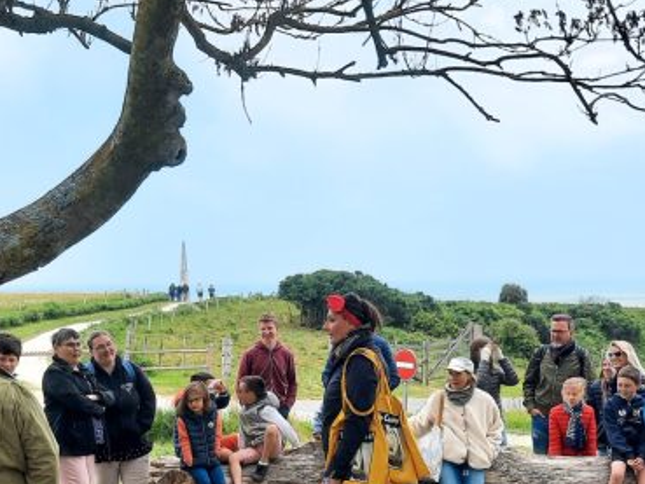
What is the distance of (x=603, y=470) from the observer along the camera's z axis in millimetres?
7665

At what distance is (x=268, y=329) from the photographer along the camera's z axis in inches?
352

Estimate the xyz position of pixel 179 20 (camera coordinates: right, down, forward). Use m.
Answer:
(-0.73, -1.11, 4.45)

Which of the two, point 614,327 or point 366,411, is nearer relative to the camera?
point 366,411

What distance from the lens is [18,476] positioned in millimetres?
3654

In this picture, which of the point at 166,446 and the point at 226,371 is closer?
the point at 166,446

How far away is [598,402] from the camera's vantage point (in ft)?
27.5

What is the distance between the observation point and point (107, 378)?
288 inches

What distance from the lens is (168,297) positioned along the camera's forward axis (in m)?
59.9

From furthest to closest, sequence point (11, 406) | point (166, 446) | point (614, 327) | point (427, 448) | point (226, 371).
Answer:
point (614, 327)
point (226, 371)
point (166, 446)
point (427, 448)
point (11, 406)

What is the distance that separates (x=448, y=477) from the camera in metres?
7.31

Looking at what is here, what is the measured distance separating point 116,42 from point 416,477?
14.0 ft

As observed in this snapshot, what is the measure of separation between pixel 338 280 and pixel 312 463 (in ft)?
108

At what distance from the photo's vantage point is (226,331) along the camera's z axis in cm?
3648

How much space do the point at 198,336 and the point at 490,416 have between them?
94.3 ft

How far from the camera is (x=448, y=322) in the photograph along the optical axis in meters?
42.1

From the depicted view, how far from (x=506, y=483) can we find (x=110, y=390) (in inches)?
140

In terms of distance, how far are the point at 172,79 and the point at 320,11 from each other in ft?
8.32

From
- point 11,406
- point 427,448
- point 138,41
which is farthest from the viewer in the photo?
point 427,448

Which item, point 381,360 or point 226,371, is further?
point 226,371

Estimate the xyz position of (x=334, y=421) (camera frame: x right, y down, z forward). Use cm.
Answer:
(7, 102, 488)

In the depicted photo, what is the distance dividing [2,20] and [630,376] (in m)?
5.82

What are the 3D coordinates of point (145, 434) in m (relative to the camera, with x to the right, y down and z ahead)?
(-1.61, 1.75, 7.72)
